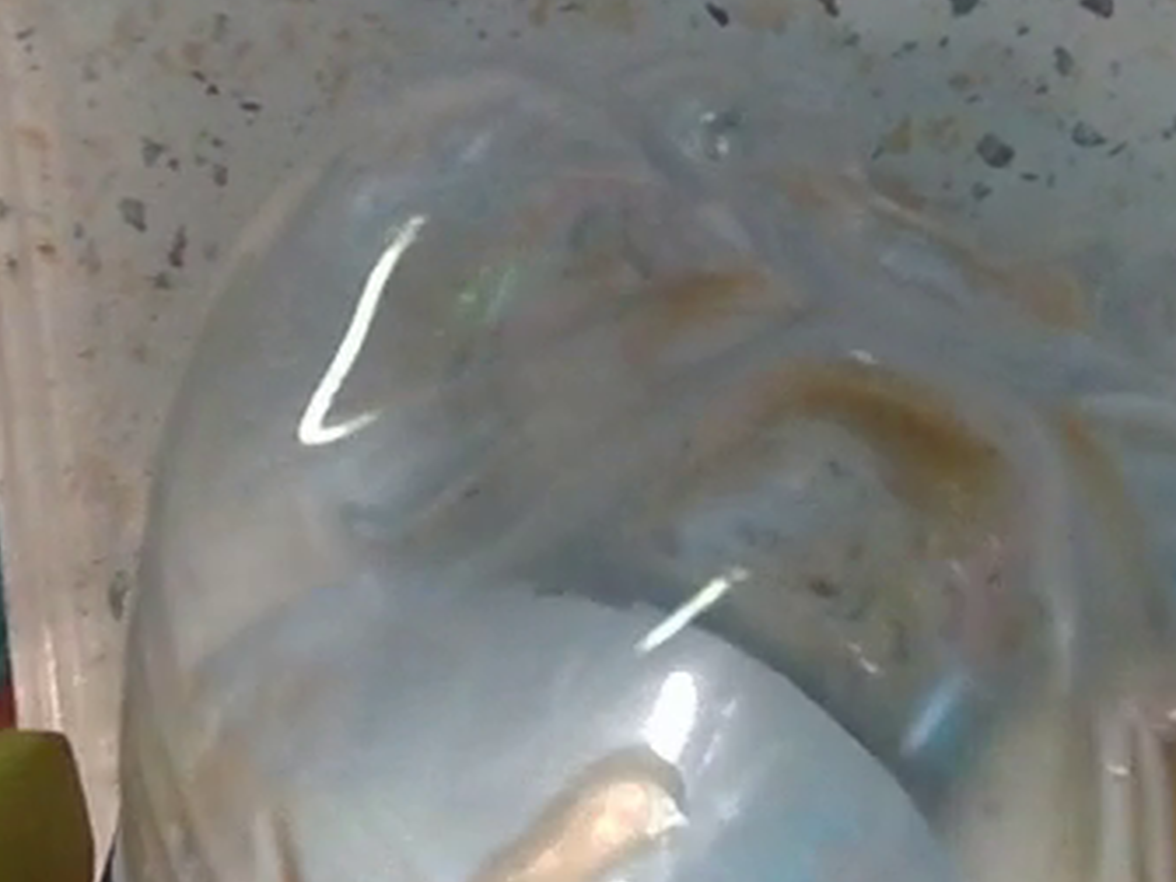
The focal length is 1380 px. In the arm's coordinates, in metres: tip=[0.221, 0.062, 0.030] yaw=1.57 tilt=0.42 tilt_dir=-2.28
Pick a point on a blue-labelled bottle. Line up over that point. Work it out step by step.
Blue-labelled bottle: pixel (803, 666)
Spot straight below the gripper: (617, 802)
Offset right in the image ≈ 0.015 m
Offset up in the image ≈ 0.018 m
Image right, in the arm's axes = (cos(yaw), sin(yaw)) = (cos(1.57), sin(1.57)) = (0.001, 1.000)
Image up, in the arm's axes = (-sin(yaw), cos(yaw)) = (-1.000, 0.001)
Move = offset right * image right + offset up * image up = 0.015 * (0.001, 1.000) + 0.018 * (-1.000, 0.001) = (-0.018, 0.015) m
Target = tip + move = (0.221, 0.062) + (-0.018, 0.015) = (0.203, 0.077) m
Distance to move = sqrt((-0.018)^2 + 0.015^2) = 0.023 m
Lined up already (within 0.02 m)? 0.023 >= 0.02, so no
